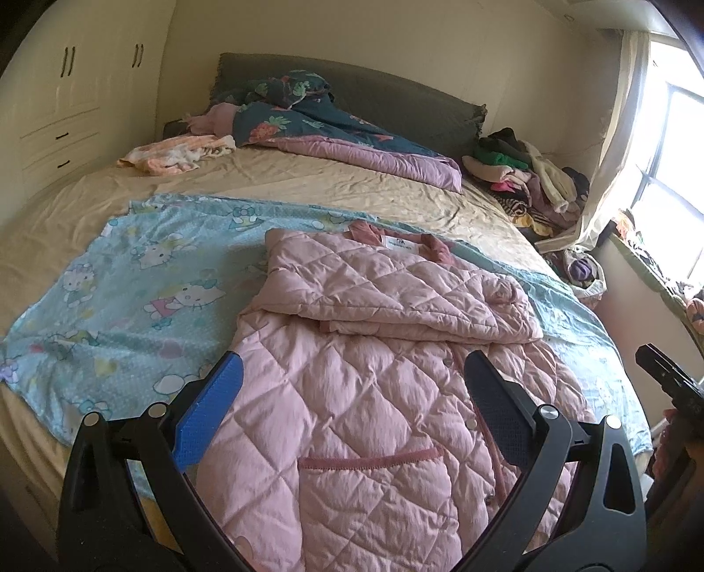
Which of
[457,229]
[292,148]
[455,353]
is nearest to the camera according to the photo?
[455,353]

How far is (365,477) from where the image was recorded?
192 millimetres

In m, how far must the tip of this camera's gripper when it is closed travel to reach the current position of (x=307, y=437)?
0.143

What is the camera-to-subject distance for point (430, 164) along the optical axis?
125.1 cm

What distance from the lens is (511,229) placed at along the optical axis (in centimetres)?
102.3

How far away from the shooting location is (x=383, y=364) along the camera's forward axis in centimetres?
30.9

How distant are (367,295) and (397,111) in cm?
187.4

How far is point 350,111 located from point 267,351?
6.239 feet

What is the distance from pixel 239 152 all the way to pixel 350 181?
1.822ft

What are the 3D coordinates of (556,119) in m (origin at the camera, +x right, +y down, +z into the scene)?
(2.033, -1.595, 1.734)

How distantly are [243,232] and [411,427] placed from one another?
45.1 centimetres

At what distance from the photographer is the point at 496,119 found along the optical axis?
1.842m

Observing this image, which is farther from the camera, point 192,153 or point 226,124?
point 226,124

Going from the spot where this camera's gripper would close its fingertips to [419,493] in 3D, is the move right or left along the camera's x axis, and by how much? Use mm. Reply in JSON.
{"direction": "right", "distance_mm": 62}

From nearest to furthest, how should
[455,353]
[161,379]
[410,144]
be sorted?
[161,379]
[455,353]
[410,144]

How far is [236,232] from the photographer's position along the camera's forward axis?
50.0 cm

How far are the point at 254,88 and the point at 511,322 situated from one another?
163.0cm

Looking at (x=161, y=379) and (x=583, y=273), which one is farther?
(x=583, y=273)

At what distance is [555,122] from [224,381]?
3.098 m

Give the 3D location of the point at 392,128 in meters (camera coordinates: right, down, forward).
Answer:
(0.301, -1.109, 1.745)

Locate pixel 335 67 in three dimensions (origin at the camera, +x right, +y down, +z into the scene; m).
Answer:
(-0.118, -1.591, 1.559)

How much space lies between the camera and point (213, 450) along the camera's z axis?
0.175 m

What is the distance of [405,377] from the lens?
0.298 meters

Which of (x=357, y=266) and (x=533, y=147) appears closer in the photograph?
(x=357, y=266)

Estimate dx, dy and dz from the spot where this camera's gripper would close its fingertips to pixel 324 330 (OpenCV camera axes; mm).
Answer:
(-32, 26, 198)

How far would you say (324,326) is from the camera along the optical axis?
32.7cm

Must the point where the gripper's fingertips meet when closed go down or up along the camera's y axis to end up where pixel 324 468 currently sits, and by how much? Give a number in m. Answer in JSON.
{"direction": "down", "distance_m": 0.128}
